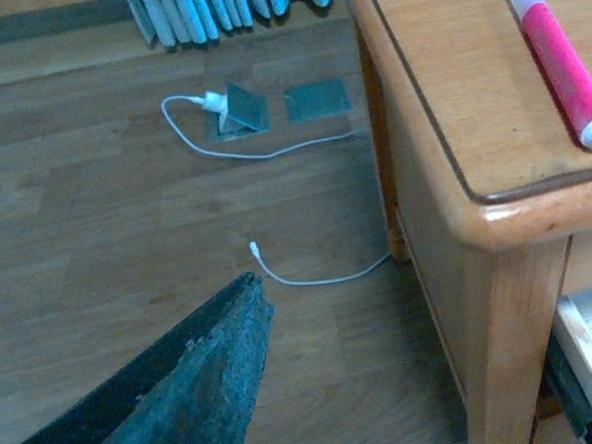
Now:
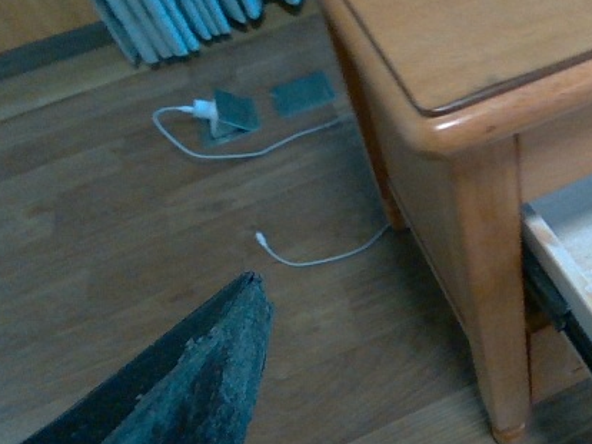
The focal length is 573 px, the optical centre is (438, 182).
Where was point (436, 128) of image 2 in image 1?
[488, 217]
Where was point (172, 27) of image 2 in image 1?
[194, 13]
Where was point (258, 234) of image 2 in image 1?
[251, 243]
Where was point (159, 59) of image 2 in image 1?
[176, 43]
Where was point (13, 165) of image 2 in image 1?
[9, 132]
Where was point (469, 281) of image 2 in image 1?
[486, 369]
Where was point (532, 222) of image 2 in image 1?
[566, 313]
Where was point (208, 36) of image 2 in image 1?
[229, 26]
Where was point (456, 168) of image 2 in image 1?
[500, 258]
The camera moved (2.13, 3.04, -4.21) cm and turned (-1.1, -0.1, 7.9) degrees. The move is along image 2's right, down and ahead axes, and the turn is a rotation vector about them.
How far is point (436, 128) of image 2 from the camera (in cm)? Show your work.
Same point in image 1: (488, 217)
Lens distortion: small
With the camera's turn undone = (488, 217) rotated by (1.1, 0.1, -7.9) degrees = (493, 199)
Parallax in y = 199 - 128 = 71 px
Pixels from centre = 199 - 182 = 17 px
Depth = (focal length * move down - pixels from centre * move ahead) / parallax = (573 * 3.04 - 17 * (-4.21)) / 71 = (1741.92 - (-71.57)) / 71 = 1813.49 / 71 = 25.5 cm
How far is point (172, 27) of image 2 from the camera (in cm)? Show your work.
Same point in image 1: (194, 13)
Lens distortion: small
With the camera's turn undone = (194, 13) rotated by (1.1, 0.1, -7.9) degrees = (172, 36)
Parallax in y = 36 - 27 = 9 px, too small to triangulate
Depth by eye ≈ 123.1 cm
